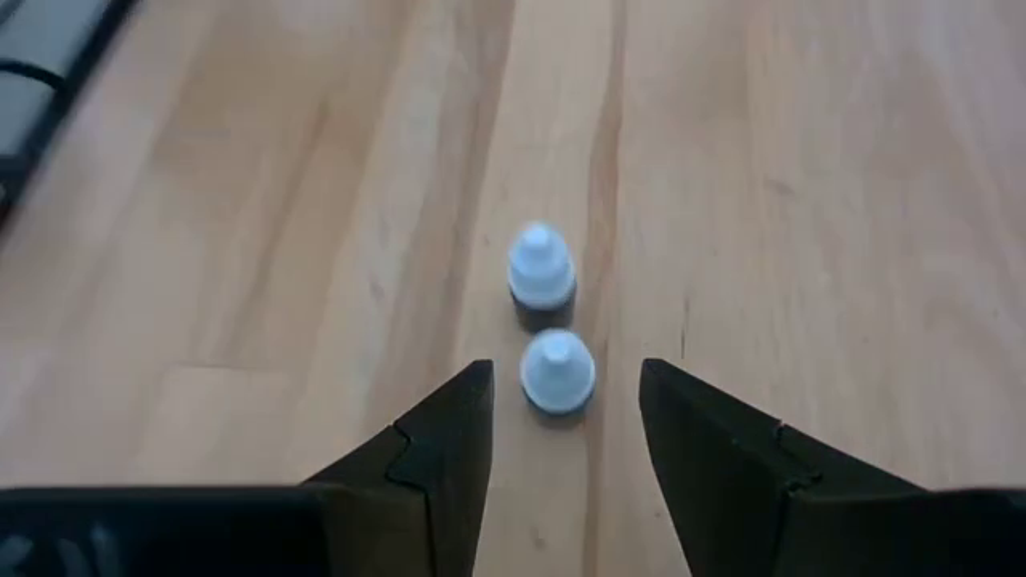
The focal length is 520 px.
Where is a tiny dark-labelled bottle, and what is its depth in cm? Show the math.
Pixel: (539, 273)
Endpoints: (509, 281), (574, 271)
Size in pixels = sqrt((574 - 509)^2 + (281 - 271)^2) = 66 px
Real size ≈ 1.7 cm
Distance = focal length * real size / size in pixels = 520 * 1.7 / 66 = 13.4 cm
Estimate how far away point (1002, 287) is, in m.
0.15
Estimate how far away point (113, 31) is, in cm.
24.2
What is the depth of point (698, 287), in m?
0.16
